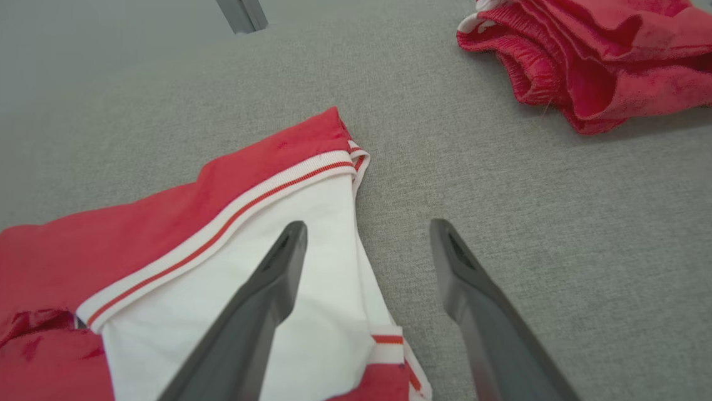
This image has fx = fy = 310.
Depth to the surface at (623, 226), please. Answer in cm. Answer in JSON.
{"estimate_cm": 15.5}

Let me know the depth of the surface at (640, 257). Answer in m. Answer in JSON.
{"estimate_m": 0.147}

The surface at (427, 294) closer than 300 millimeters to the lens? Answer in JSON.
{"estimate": true}

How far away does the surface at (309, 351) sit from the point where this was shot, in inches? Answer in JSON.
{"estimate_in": 5.1}

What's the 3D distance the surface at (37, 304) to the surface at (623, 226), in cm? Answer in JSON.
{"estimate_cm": 31.7}

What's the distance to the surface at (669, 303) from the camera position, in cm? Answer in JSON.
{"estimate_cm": 13.6}

